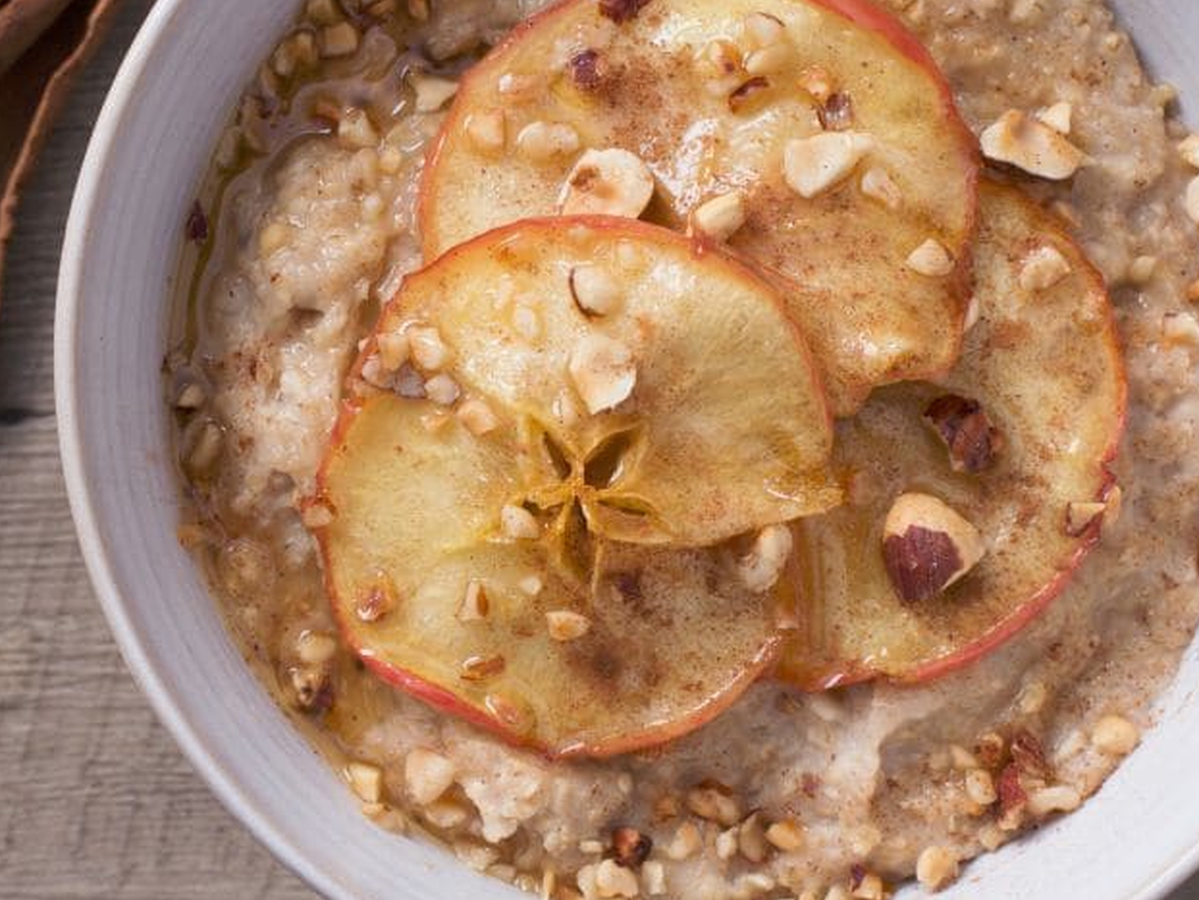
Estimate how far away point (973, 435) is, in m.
0.626
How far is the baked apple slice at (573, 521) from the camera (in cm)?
62.1
